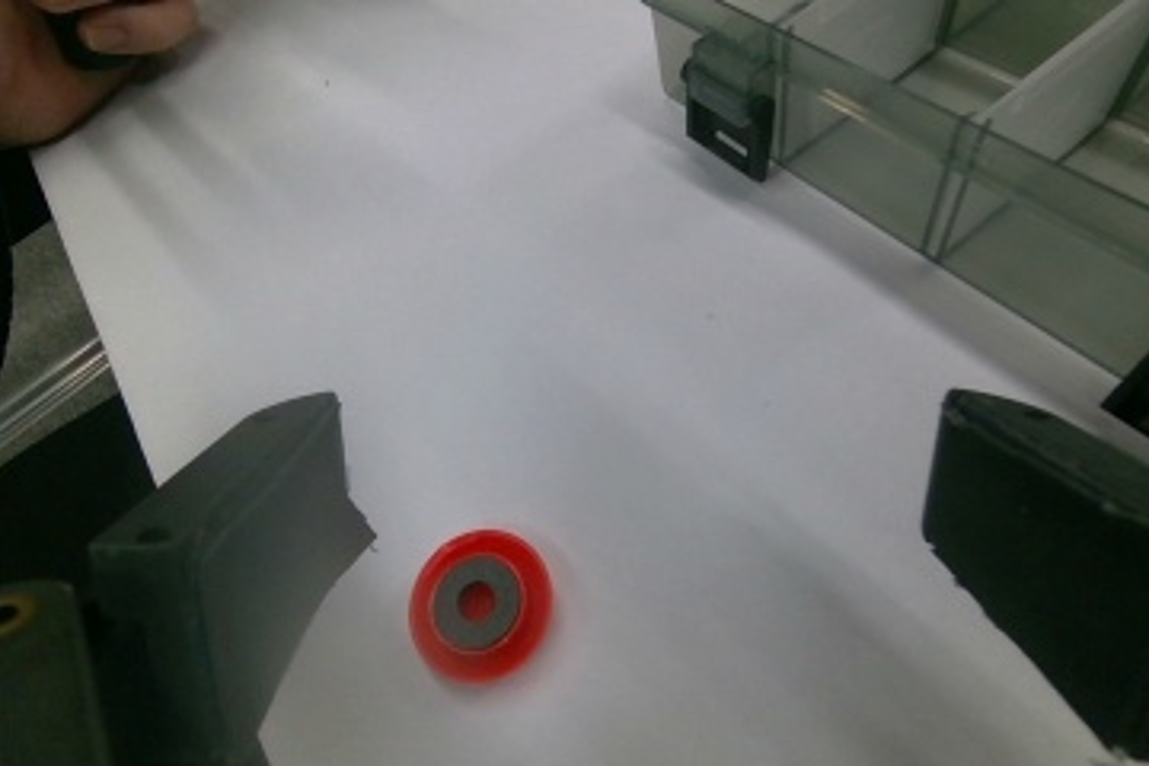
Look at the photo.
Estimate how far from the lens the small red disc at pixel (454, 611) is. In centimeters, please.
13.6 cm or so.
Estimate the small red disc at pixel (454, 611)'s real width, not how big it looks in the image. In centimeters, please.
Around 2.9 cm across.
